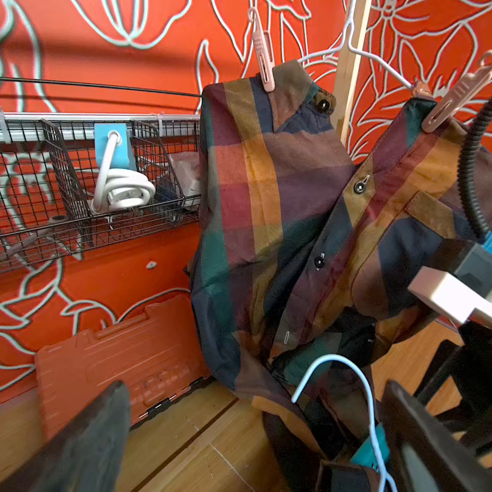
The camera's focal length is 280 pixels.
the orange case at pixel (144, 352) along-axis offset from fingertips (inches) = 10.7
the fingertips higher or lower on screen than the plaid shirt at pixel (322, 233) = lower
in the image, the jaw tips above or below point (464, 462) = above
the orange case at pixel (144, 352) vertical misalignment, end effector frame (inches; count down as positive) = 11.2
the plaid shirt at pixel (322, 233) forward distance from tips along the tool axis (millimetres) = 220
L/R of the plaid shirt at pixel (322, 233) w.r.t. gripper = right
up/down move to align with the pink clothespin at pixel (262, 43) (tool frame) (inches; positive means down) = -5.1
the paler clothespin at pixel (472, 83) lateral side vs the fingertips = right
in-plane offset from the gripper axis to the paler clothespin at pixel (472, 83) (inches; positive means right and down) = 6.9, -3.6
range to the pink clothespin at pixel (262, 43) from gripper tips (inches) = 12.9
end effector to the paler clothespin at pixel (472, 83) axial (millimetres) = 190
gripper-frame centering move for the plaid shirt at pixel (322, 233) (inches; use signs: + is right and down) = 2.9, 1.9
